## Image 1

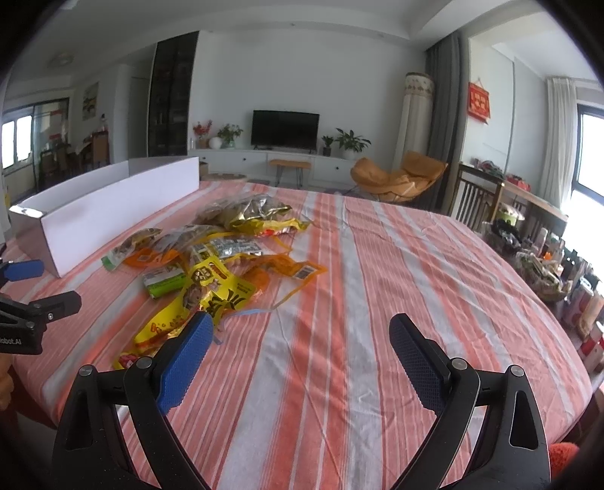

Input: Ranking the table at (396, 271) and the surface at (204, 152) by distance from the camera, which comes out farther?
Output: It would be the surface at (204, 152).
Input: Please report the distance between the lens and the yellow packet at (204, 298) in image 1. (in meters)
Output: Estimated at 0.187 m.
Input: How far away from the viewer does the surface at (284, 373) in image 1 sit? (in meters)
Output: Maybe 0.169 m.
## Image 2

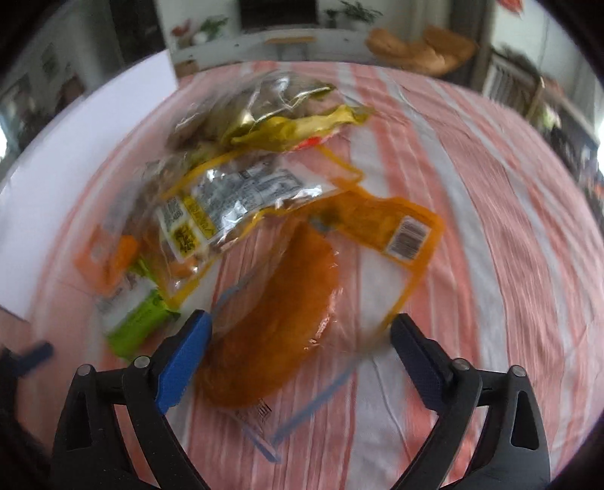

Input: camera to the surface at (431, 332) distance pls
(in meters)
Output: Roughly 0.105 m.
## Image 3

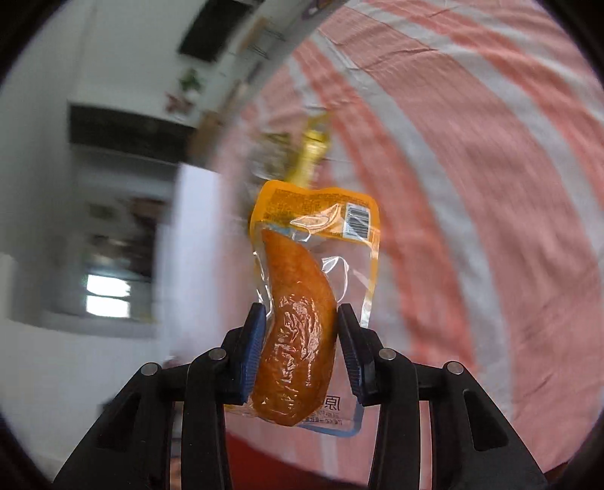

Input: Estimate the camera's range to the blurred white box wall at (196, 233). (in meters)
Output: Roughly 0.448 m from the viewpoint.
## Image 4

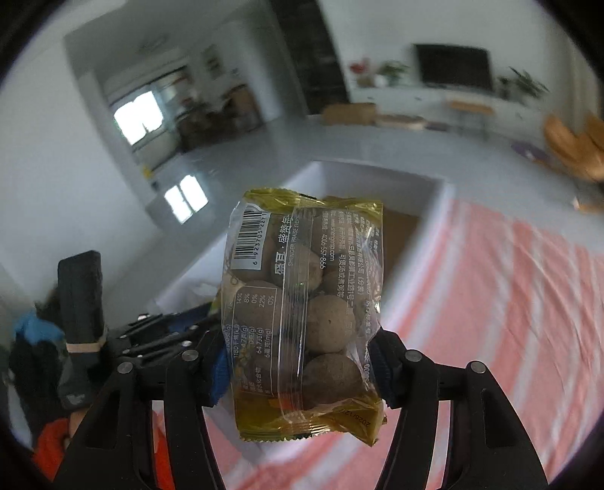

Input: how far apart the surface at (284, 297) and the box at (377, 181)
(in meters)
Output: It comes to 0.408 m.
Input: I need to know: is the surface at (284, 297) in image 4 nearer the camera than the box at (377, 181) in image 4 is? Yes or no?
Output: Yes
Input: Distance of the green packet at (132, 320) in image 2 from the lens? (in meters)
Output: Roughly 0.104 m.
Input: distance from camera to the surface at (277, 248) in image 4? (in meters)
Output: Its depth is about 0.108 m.
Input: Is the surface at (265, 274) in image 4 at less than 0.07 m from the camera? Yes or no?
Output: No
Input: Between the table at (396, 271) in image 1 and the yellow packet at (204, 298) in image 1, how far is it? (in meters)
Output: Roughly 0.262 m in a straight line.
